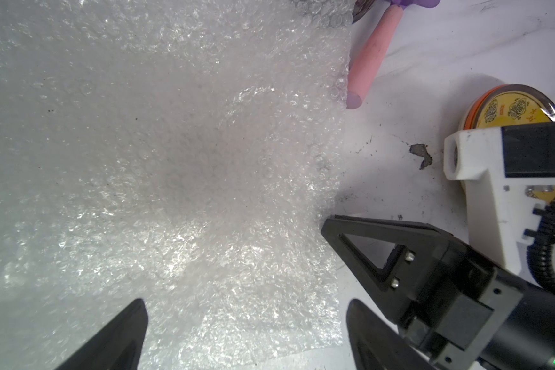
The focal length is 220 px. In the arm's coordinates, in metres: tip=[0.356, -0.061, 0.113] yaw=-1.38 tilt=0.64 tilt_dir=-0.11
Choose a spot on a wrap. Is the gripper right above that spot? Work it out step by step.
Wrap: at (180, 166)
Spot straight below the gripper: (229, 268)
Offset right in the image ≈ -0.042 m
Offset up in the image ≈ 0.077 m
Image right, in the arm's axes = (cos(yaw), sin(yaw)) = (cos(-1.38), sin(-1.38)) = (0.190, -0.982)
Image up, in the arm's axes = (-sin(yaw), cos(yaw)) = (0.982, 0.190)
Move = offset right × image right + offset up × image up = -0.042 × (0.190, -0.982) + 0.077 × (0.982, 0.190) = (0.068, 0.056) m
New position = tip + move = (0.356, -0.061) + (0.068, 0.056) = (0.424, -0.005) m
Distance to move = √(0.068² + 0.056²) = 0.088 m
Lined up (within 0.02 m)? 0.088 ≥ 0.02, so no
